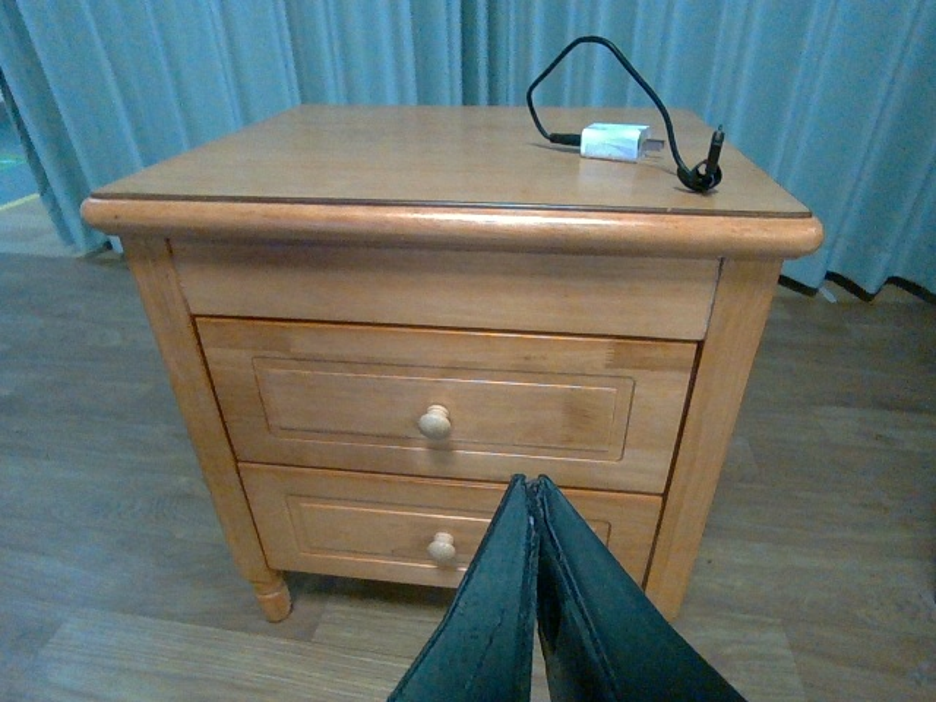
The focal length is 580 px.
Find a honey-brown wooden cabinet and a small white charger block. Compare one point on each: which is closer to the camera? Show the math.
Honey-brown wooden cabinet: at (440, 220), depth ≈ 37.0 cm
Small white charger block: at (616, 141), depth ≈ 45.3 cm
Comparison: 37.0 < 45.3
Closer to the camera: honey-brown wooden cabinet
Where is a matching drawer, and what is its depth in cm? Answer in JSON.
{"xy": [438, 549], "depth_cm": 53.4}
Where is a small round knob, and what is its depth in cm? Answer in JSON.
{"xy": [435, 421], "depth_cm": 44.8}
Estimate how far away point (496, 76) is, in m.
1.299
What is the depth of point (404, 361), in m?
0.446
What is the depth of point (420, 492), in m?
0.517
